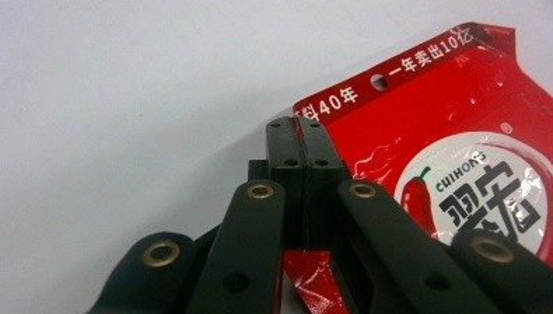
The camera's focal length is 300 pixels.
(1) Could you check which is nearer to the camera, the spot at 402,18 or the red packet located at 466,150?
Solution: the red packet located at 466,150
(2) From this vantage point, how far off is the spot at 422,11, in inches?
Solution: approximately 6.6 in
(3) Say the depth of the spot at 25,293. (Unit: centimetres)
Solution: approximately 8.9 cm
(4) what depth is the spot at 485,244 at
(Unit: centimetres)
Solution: approximately 6.0 cm
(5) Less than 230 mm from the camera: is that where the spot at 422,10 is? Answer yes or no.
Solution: yes
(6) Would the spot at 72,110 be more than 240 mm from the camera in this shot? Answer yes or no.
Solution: no
